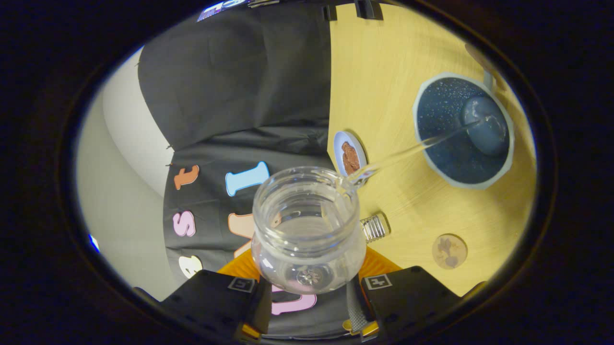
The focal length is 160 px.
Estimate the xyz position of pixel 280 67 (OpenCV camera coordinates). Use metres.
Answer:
(-0.202, -0.853, 0.791)

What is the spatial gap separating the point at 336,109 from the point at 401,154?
0.374 meters

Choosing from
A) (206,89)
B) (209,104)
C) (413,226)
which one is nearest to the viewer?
(413,226)

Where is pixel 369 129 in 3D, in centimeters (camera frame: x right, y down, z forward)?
(15.1, -14.7, 37.3)

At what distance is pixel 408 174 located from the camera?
0.271m

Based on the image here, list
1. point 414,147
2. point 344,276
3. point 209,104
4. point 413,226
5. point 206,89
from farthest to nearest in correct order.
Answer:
1. point 209,104
2. point 206,89
3. point 413,226
4. point 414,147
5. point 344,276

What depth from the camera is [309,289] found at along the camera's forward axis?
0.080m

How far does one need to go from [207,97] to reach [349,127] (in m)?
1.192

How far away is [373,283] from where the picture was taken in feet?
0.211

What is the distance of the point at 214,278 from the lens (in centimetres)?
6.1

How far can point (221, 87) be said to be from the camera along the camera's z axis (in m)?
0.859

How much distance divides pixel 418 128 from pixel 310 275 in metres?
0.149

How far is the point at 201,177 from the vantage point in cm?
103.6

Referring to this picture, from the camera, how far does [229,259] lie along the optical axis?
2.224ft

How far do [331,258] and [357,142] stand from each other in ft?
1.342

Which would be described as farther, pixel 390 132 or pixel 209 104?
pixel 209 104

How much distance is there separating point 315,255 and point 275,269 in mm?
31

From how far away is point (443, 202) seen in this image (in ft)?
0.611

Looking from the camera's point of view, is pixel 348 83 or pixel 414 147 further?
pixel 348 83

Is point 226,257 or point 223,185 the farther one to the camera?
point 223,185

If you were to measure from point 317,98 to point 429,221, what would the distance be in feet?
3.587

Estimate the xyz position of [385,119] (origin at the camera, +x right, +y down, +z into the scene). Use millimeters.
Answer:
(162, -148, 292)

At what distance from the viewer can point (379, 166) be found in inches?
14.52
